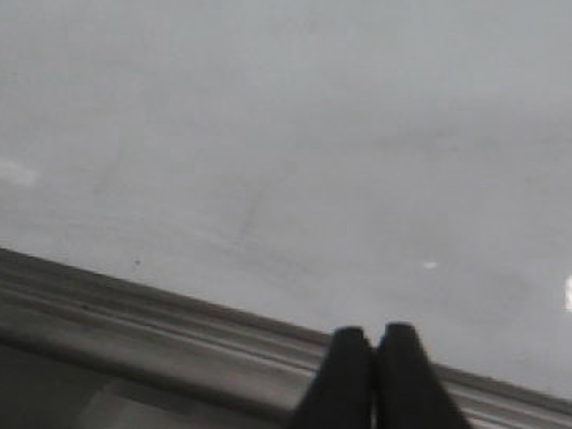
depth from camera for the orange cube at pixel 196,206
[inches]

No orange cube in view, so I can't say.

Camera-to-board at pixel 343,45 range in inches?

7.1 inches

